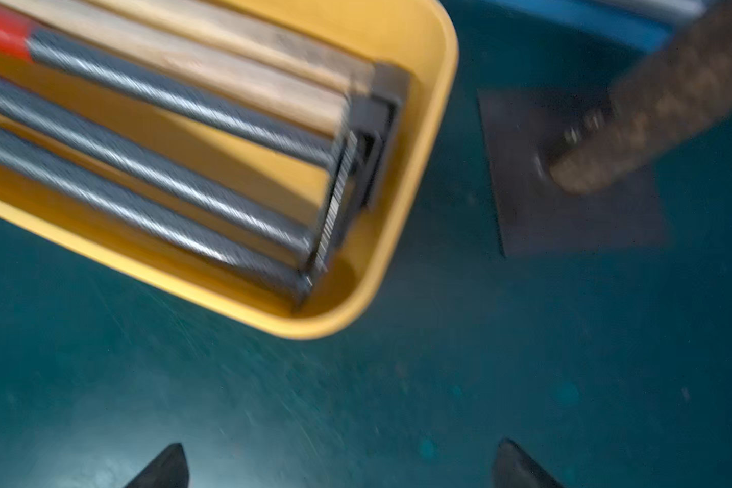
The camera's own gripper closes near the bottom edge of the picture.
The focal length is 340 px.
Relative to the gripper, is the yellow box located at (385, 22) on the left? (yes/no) No.
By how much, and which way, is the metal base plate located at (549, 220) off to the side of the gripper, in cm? Right 17.9 cm.
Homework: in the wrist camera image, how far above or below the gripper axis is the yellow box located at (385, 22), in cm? Up 13.6 cm.
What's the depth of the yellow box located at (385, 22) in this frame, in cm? 26.8 cm.
